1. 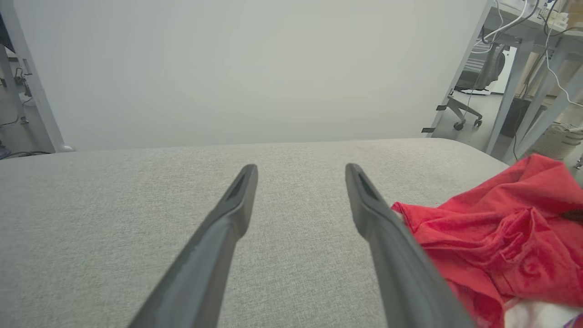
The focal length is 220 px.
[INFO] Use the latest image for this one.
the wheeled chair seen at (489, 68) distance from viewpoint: 62 in
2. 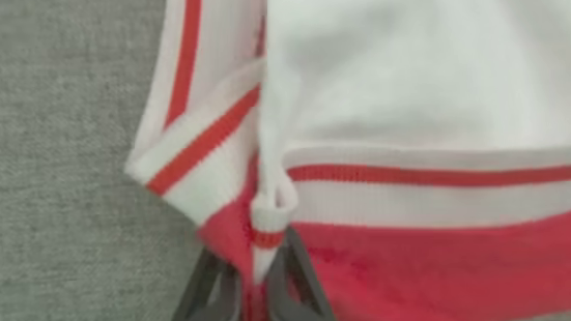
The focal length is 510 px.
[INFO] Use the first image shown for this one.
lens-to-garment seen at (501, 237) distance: 8 in
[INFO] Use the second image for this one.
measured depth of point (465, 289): 5 in
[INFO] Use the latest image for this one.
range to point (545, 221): 5 in
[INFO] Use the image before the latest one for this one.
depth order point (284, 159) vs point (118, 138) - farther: Point (118, 138)
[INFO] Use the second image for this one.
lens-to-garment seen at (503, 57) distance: 5 in
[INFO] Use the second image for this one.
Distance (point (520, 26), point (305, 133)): 2 in
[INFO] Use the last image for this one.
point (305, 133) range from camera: 4 in
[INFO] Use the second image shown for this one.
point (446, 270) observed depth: 4 in
